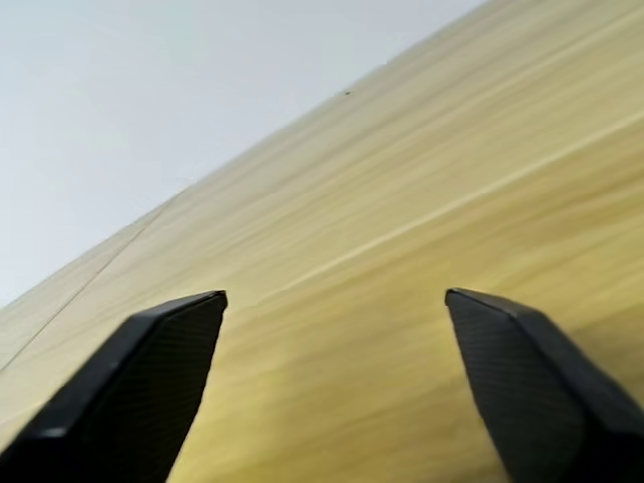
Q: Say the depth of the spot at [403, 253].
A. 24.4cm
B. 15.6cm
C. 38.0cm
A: B.
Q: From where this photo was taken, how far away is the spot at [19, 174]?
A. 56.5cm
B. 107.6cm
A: A.
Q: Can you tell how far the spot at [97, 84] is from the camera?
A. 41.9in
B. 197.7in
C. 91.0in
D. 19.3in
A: D.
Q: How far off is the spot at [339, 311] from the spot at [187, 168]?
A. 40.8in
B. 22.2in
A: B.
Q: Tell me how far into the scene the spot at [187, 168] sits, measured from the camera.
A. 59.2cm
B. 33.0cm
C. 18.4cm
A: A.
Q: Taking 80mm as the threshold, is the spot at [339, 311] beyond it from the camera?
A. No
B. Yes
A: B.
